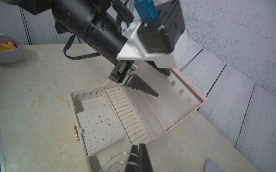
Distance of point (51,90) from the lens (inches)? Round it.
approx. 14 inches
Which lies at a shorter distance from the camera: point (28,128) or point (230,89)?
point (28,128)
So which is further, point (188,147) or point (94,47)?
point (188,147)
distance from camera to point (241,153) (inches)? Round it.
approx. 18 inches
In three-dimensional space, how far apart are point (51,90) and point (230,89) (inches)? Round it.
approx. 29 inches
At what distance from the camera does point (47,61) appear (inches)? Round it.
approx. 17 inches
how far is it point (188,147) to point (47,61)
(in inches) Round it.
approx. 27 inches
